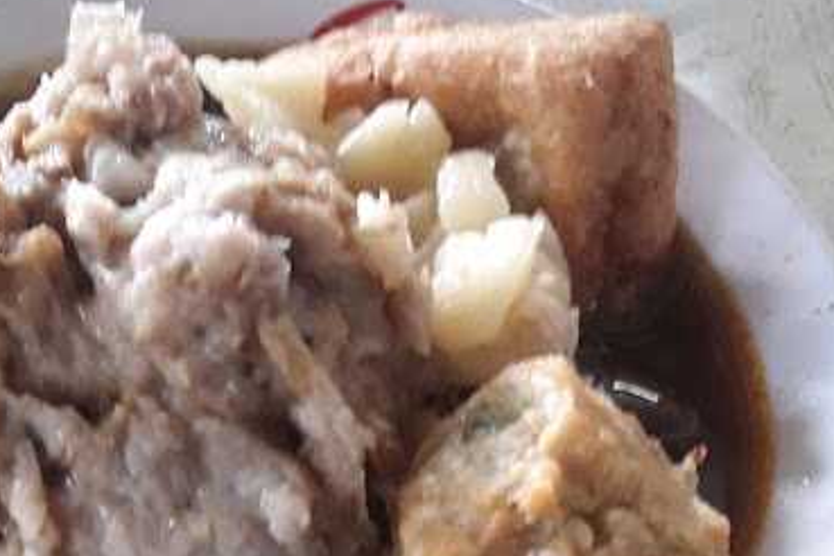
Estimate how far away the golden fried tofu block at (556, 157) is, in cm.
35.4
